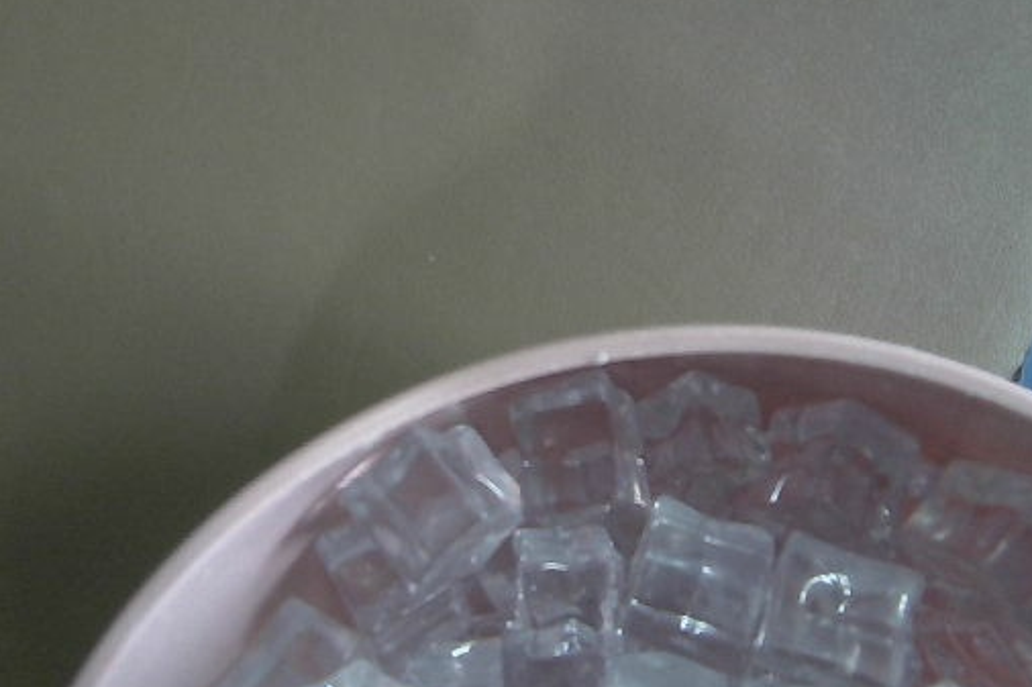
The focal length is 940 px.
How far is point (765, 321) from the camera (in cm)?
22.3
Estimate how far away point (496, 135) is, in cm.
21.9
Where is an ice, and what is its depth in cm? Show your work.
Pixel: (700, 571)
Edges: (676, 651), (720, 520)
Apparent size = √((720 − 676)² + (651 − 520)²) = 138 px
True size ≈ 2.5 cm
Depth = focal length × true size / apparent size = 940 × 2.5 / 138 = 17.0 cm
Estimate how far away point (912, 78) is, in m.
0.219
